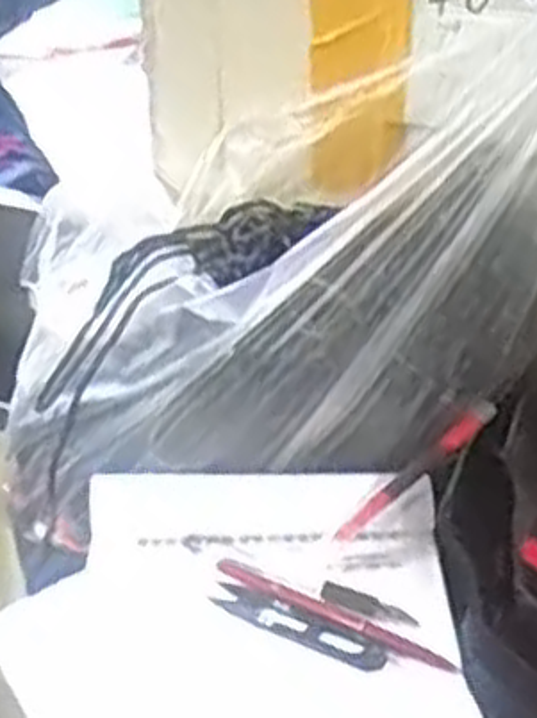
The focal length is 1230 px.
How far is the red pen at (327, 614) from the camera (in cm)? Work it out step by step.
Edges: (216, 562), (458, 671)
Physical size across the line of sight ≈ 13.7 cm
Size in the image = √((458 - 216)² + (671 - 562)²) = 265 px
Depth = focal length · physical size / size in the image = 1230 · 13.7 / 265 = 63.6 cm
